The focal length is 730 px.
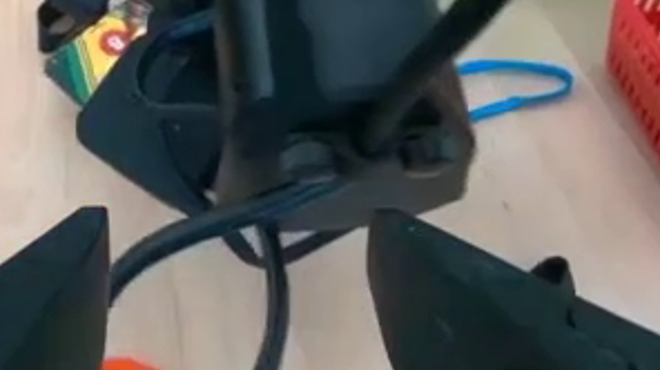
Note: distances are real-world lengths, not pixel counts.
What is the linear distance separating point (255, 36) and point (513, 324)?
10.2 cm

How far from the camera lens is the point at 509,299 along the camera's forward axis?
0.271ft

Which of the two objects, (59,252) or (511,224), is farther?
(511,224)

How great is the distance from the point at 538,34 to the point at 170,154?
0.267 meters

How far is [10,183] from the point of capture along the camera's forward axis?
0.357 m

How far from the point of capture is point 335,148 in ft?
0.520

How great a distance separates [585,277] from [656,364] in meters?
0.295

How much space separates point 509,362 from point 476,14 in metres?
0.070

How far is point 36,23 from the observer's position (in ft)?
1.365

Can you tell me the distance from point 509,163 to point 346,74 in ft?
0.818

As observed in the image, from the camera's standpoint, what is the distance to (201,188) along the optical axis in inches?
9.33

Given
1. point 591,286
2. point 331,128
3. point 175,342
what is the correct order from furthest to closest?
point 591,286 > point 175,342 > point 331,128

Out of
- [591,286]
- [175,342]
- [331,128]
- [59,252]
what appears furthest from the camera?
[591,286]

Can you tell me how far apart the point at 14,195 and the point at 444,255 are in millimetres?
313

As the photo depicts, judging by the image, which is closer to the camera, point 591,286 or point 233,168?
point 233,168

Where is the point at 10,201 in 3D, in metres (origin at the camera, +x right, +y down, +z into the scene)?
(-0.164, 0.010, 0.352)

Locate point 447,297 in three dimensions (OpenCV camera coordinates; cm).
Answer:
(1.3, 1.3, 8.9)

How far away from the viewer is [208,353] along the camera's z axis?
322 mm

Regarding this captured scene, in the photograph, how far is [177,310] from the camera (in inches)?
12.99

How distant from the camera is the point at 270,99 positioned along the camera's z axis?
6.12 inches

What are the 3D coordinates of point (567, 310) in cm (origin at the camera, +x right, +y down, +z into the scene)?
(2.4, 1.3, 8.2)

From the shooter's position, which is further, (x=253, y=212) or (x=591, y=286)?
(x=591, y=286)

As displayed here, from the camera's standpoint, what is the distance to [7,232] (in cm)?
34.3
